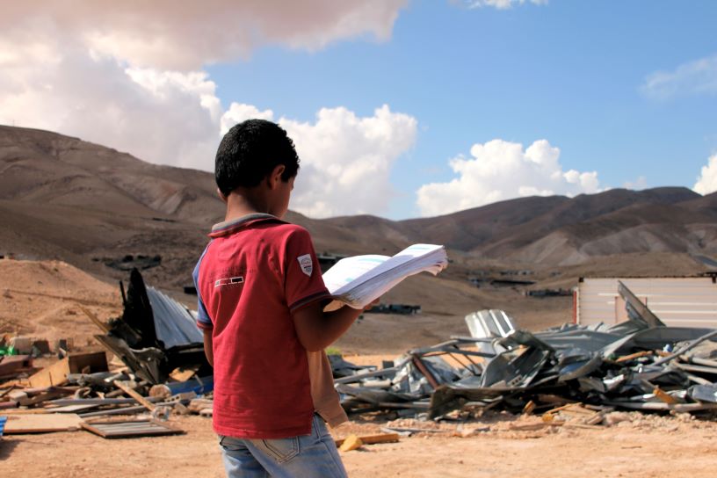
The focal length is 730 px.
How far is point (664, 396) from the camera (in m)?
8.50
